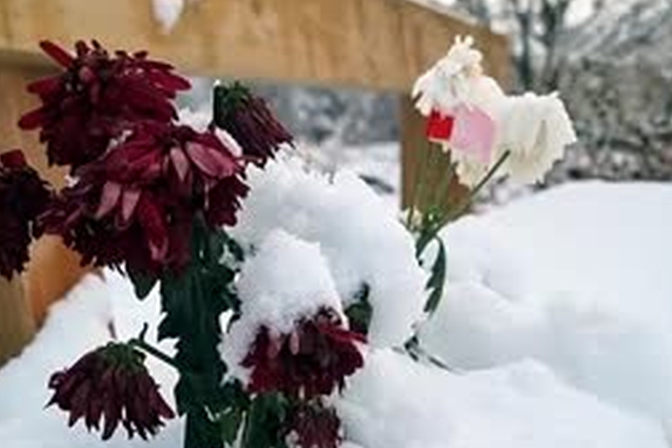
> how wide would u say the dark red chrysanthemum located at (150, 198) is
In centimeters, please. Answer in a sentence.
I'd put it at 7.4 cm.
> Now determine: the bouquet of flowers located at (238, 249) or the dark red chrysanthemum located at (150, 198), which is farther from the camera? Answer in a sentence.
The bouquet of flowers sits farther back.
